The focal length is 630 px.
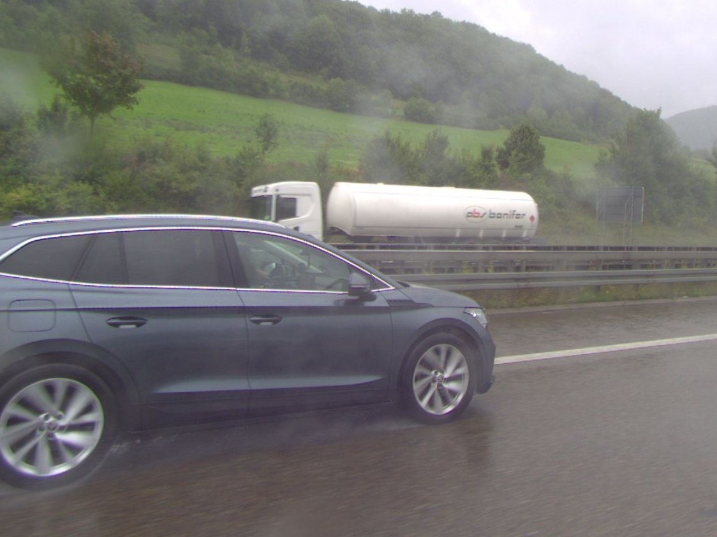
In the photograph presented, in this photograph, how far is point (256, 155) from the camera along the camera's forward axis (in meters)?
36.2

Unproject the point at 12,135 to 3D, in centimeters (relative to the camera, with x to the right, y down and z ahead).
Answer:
(-1673, -626, 3132)

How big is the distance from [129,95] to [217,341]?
38.1 meters

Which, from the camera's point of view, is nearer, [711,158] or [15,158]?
[15,158]

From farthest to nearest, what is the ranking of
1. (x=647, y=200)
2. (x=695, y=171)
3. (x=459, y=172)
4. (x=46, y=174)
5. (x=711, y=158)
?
(x=711, y=158)
(x=695, y=171)
(x=647, y=200)
(x=459, y=172)
(x=46, y=174)

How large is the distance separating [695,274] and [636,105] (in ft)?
155

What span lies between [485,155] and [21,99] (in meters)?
29.7

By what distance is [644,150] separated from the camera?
52.8 m

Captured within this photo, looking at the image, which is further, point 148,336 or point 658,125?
point 658,125

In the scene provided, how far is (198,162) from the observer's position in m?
34.7

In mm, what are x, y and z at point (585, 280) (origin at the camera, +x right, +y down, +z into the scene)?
(5268, 270, 14223)

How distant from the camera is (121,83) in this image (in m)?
35.1

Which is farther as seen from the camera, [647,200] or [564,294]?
[647,200]

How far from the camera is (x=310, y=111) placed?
2294 cm

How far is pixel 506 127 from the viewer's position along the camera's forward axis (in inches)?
2000

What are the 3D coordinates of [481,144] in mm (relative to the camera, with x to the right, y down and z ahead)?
(9258, -8919, 46257)

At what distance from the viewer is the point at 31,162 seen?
101ft

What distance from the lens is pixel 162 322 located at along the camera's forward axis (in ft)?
13.4

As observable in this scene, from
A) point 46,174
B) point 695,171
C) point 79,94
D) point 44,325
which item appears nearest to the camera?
point 44,325

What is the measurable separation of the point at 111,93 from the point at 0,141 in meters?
6.15

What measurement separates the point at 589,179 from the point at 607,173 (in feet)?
13.7

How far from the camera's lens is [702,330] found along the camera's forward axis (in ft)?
31.2

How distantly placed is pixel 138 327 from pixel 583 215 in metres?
48.9
